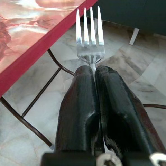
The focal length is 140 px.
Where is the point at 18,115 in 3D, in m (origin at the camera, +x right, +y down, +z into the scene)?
(-0.318, 0.162, 0.681)

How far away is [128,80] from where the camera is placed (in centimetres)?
109.6

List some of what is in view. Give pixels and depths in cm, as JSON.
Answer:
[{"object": "fork", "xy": [91, 52], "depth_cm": 11.5}]

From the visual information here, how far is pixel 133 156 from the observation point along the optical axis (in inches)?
2.45

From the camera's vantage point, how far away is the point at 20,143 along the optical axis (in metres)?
0.738

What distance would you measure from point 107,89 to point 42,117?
841mm

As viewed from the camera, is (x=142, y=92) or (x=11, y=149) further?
(x=142, y=92)

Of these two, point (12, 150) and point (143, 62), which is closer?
point (12, 150)

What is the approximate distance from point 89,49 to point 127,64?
1.170 meters

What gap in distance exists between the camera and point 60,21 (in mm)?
160

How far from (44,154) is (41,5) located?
195mm

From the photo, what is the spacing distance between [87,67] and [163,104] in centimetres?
103.7

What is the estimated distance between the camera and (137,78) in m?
1.117

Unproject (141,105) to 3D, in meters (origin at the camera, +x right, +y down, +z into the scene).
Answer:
(0.027, 0.011, 0.067)

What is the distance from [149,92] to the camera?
3.374ft

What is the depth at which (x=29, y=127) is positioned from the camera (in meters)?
0.682

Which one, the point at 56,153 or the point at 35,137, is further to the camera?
the point at 35,137

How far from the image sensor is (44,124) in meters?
0.816
